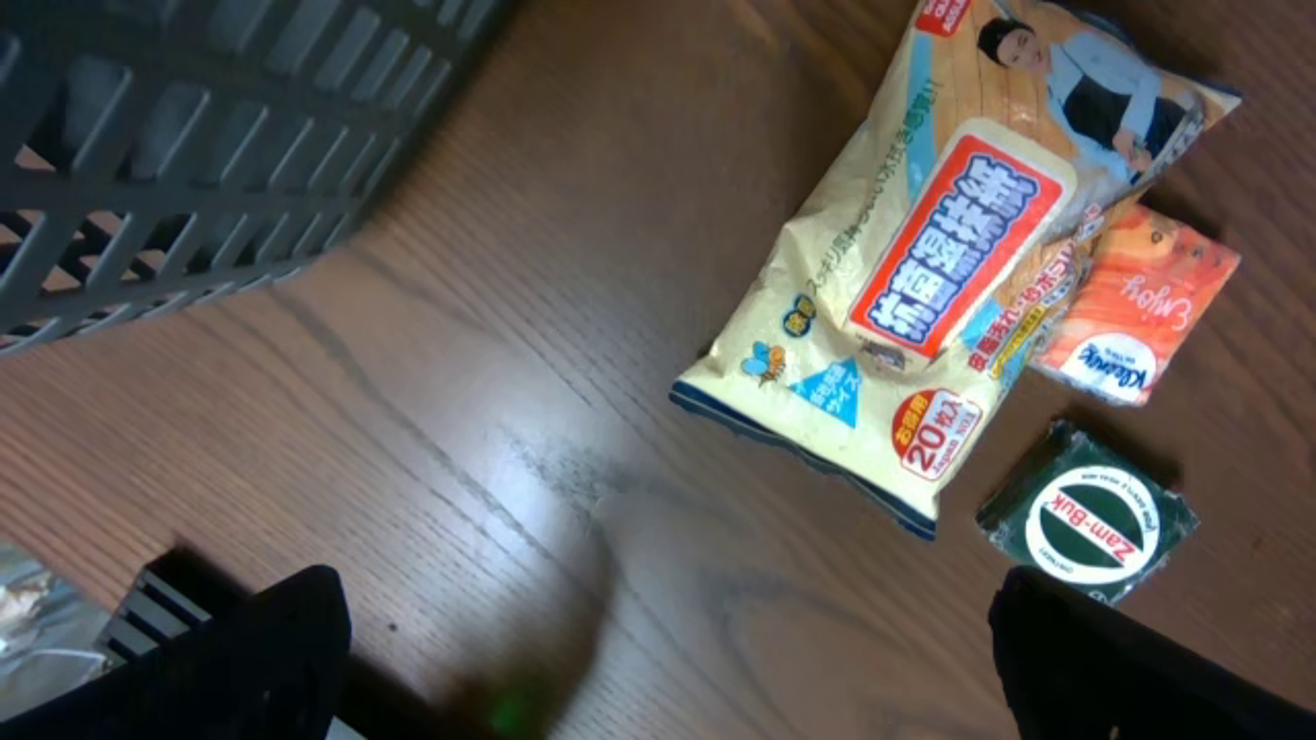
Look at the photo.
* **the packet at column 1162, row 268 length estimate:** 7cm.
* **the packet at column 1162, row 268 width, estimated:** 5cm.
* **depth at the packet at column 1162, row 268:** 26cm.
